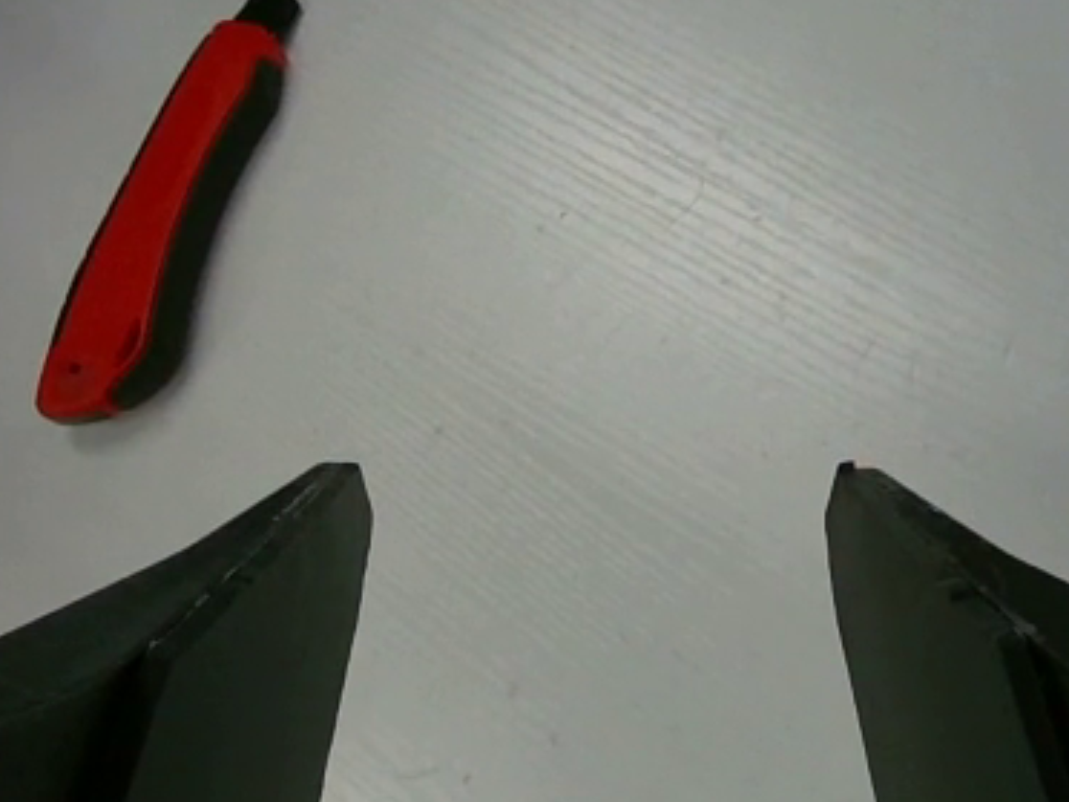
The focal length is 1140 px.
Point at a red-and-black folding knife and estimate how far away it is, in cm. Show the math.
Pixel: (159, 237)
Opposite edges: (121, 184), (220, 223)
Apparent span = √((220 - 121)² + (223 - 184)²) = 106 px
Real span ≈ 3.3 cm
Depth = focal length · real span / apparent span = 1140 · 3.3 / 106 = 35.5 cm
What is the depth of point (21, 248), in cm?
38.6
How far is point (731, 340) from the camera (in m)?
0.319
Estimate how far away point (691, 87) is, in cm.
34.3
